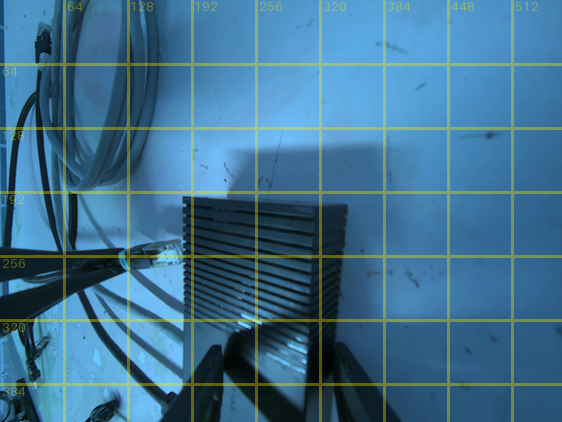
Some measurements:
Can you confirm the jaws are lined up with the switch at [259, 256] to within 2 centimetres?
no
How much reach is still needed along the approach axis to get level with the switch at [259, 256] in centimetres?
0.6 centimetres
